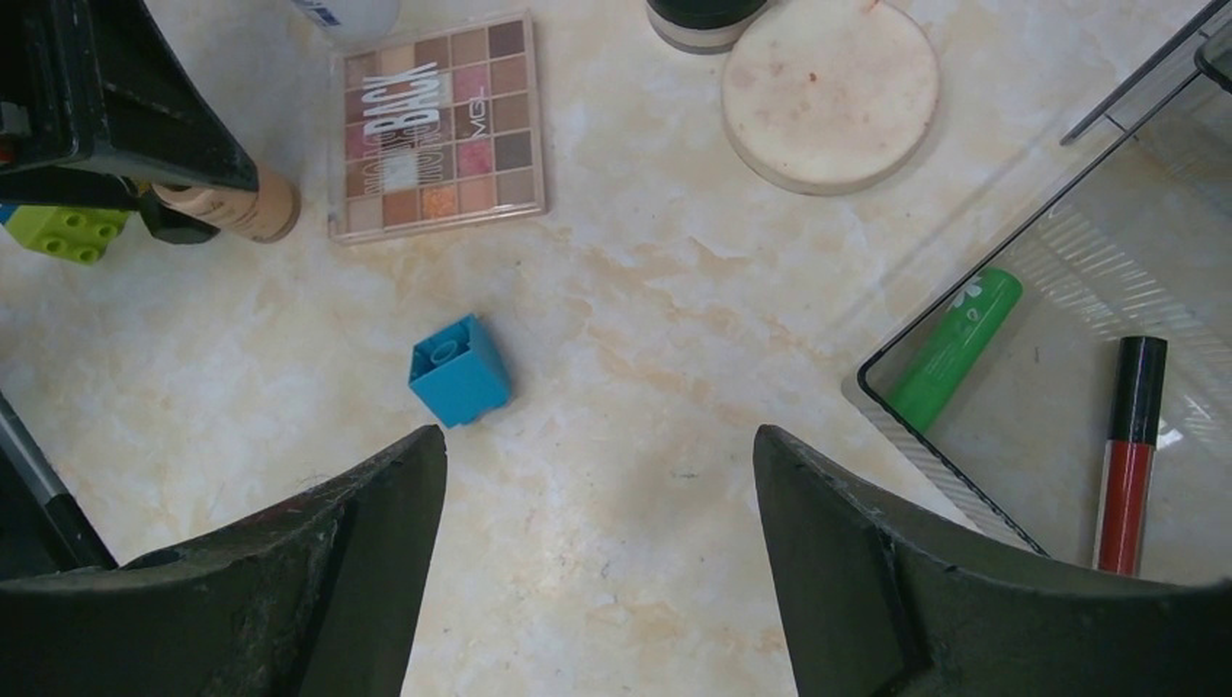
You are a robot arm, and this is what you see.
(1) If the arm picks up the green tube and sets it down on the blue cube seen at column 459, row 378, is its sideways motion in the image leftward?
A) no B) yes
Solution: B) yes
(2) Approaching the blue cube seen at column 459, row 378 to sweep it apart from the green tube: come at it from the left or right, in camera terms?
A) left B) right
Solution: B) right
